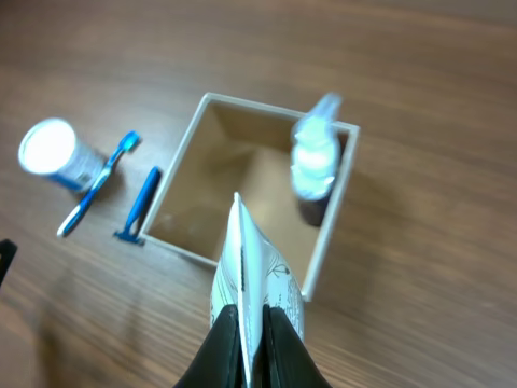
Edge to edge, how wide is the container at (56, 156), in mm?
65 mm.

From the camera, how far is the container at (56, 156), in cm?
45.7 cm.

